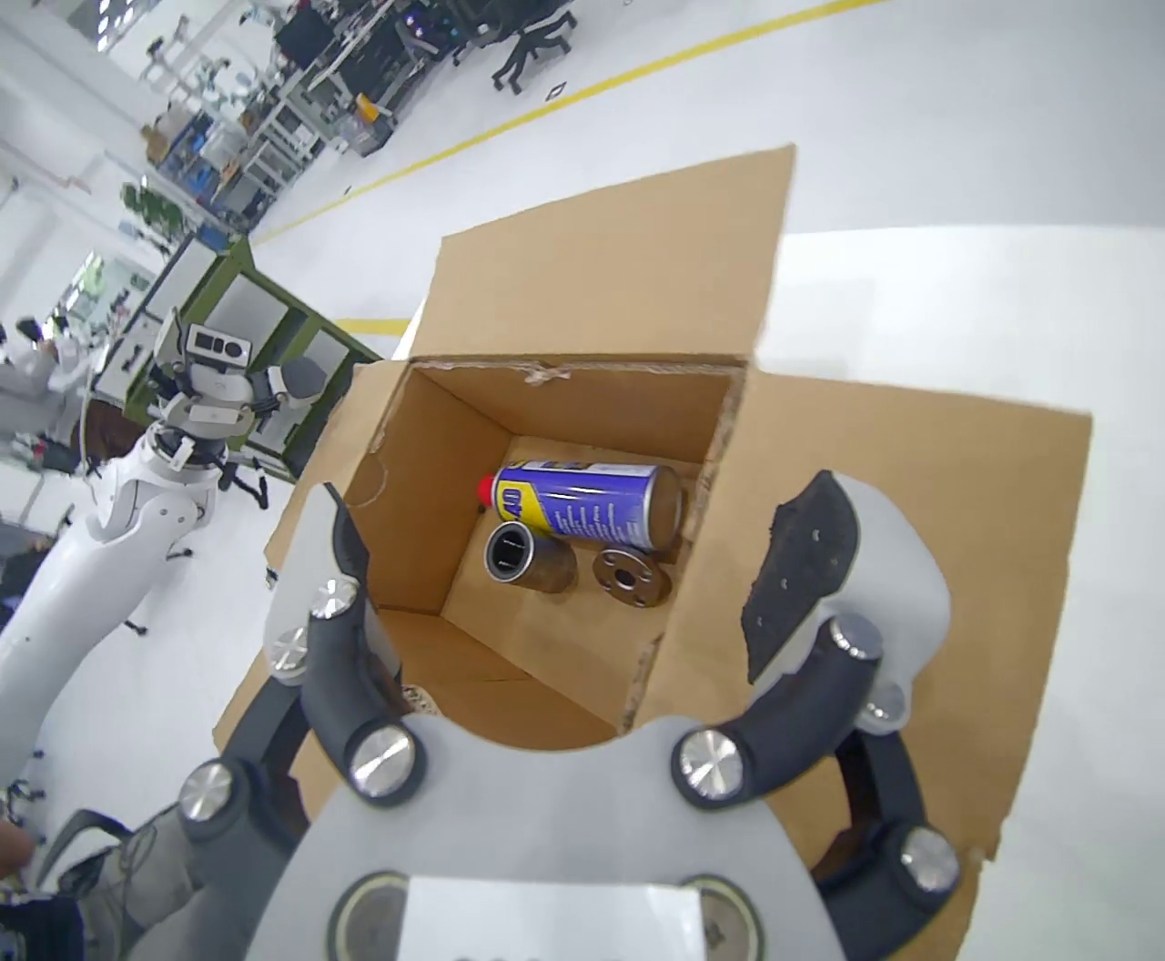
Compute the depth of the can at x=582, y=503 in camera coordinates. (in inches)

13.5 inches

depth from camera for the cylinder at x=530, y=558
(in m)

0.346 meters

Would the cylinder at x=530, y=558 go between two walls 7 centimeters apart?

yes

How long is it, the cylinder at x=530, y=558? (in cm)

8.2 centimeters

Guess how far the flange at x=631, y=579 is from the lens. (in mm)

346 millimeters

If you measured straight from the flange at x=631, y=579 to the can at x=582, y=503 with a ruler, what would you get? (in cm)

7.2 centimeters

